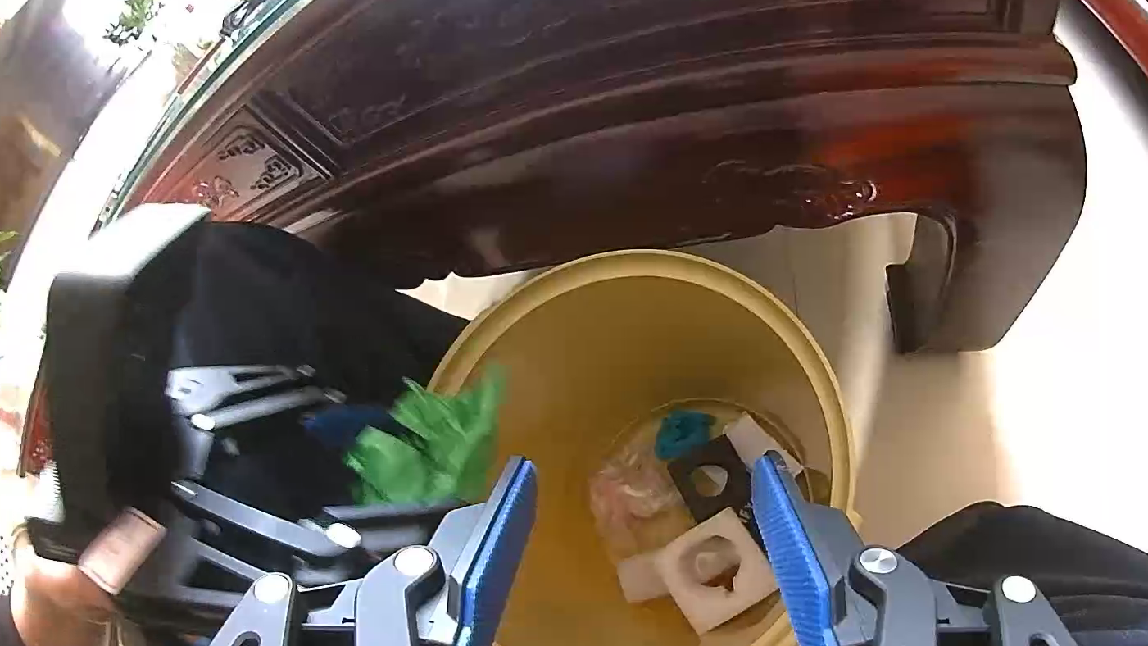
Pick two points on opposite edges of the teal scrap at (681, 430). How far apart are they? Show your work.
Physical size ≈ 7.0 cm
Edge pixels: (653, 446), (712, 415)
Size in the image = √((712 − 653)² + (446 − 415)²) = 67 px
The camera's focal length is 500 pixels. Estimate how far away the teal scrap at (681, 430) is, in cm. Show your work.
Depth = focal length × physical size ÷ size in the image = 500 × 7.0 ÷ 67 = 52.2 cm
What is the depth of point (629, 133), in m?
0.264
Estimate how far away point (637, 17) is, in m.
0.203
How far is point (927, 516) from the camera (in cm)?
42.3
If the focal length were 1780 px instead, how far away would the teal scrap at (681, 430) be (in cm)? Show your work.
Depth = focal length × physical size ÷ size in the image = 1780 × 7.0 ÷ 67 = 186.0 cm
